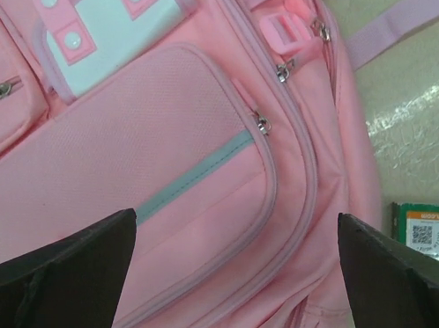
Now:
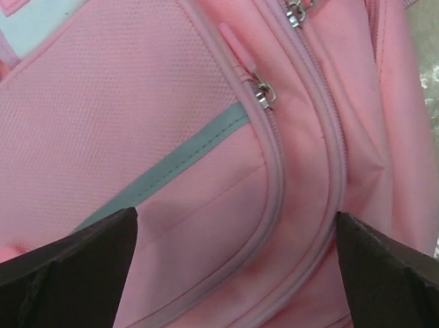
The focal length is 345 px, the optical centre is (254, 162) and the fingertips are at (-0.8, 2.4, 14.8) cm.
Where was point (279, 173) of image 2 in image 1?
[274, 177]
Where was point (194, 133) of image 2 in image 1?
[214, 150]
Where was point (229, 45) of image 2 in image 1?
[239, 92]
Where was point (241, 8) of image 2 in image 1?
[246, 68]
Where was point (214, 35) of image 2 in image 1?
[229, 85]
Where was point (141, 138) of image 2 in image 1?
[173, 154]
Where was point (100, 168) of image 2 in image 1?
[139, 177]
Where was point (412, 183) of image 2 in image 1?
[362, 187]
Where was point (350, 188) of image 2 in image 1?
[320, 190]
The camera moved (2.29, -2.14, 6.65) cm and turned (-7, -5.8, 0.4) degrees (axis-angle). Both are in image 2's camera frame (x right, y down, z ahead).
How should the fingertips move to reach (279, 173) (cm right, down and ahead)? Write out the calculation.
Same point in image 1: (274, 177)
Lens distortion: small
With the camera's turn undone = (274, 177) rotated by (7, 5.8, -0.4) degrees = (309, 134)
Shift in y = 134 - 173 = -39 px
Pixels from centre = 134 - 162 = -28 px
Depth = (focal length * move down - pixels from centre * move ahead) / shift = (345 * (-2.14) - (-28) * 6.65) / (-39) = (-738.3 - (-186.2)) / (-39) = -552.1 / (-39) = 14.2 cm
Right of the camera = (x - centre x) * depth / focal length = (279 - 254) * 14.2 / 345 = 1.0 cm
Down from the camera = (y - centre y) * depth / focal length = (173 - 162) * 14.2 / 345 = 0.5 cm
From the fingertips = (right, down, depth) - fingertips = (1.0, 0.5, 14.2) - (-0.8, 2.4, 14.8) = (1.8, -1.9, -0.6) cm
Between the fingers? maybe
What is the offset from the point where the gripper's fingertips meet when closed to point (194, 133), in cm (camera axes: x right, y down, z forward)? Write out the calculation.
Same point in image 1: (214, 150)
Lens distortion: small
With the camera's turn undone = (214, 150) rotated by (7, 5.8, -0.4) degrees = (249, 108)
Shift in x = 249 - 194 = 55 px
Pixels from centre = 249 - 254 = -5 px
Depth = (focal length * move right - pixels from centre * move ahead) / shift = (345 * 2.29 - (-5) * 6.65) / 55 = (790.05 - (-33.25)) / 55 = 823.3 / 55 = 15.0 cm
Right of the camera = (x - centre x) * depth / focal length = (194 - 254) * 15.0 / 345 = -2.6 cm
Down from the camera = (y - centre y) * depth / focal length = (133 - 162) * 15.0 / 345 = -1.3 cm
From the fingertips = (right, down, depth) - fingertips = (-2.6, -1.3, 15.0) - (-0.8, 2.4, 14.8) = (-1.8, -3.7, 0.2) cm
Between the fingers? no
